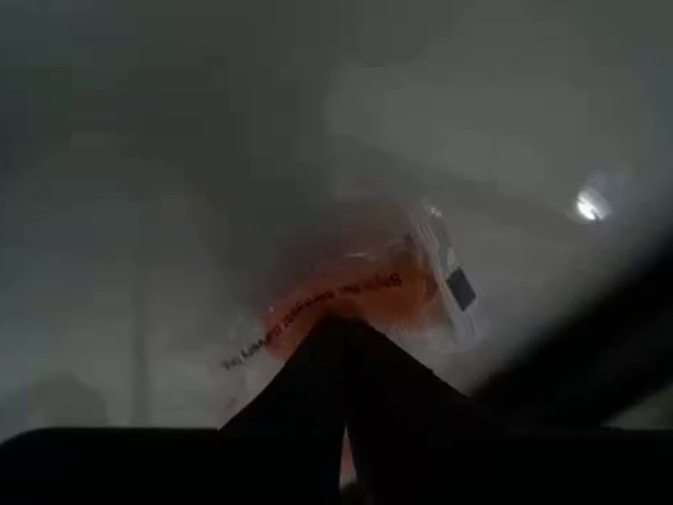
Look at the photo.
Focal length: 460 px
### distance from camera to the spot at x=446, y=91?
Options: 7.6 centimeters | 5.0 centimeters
7.6 centimeters

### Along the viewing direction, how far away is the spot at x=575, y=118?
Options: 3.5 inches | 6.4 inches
3.5 inches

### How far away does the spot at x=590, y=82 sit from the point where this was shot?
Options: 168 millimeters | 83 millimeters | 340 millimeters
83 millimeters

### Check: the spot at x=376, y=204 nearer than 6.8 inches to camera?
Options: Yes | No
Yes

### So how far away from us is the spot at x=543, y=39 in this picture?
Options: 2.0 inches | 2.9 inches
2.9 inches

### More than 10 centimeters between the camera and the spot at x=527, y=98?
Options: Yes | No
No

